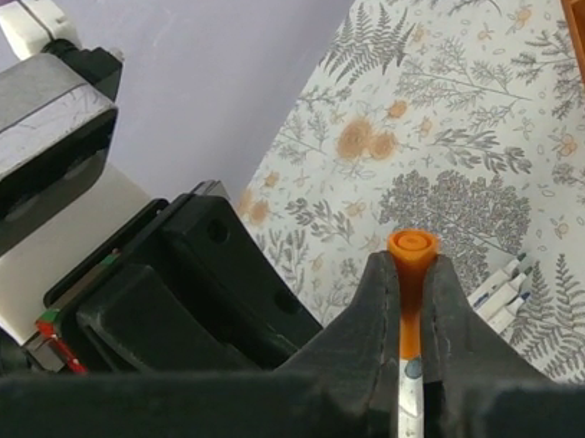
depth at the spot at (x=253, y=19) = 70.1 cm
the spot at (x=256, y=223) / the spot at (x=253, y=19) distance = 22.5 cm
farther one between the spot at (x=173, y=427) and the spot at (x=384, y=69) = the spot at (x=384, y=69)
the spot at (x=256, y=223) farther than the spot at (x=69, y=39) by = 49.6 cm
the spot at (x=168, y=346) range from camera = 18.7 cm
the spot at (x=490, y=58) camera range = 52.8 cm
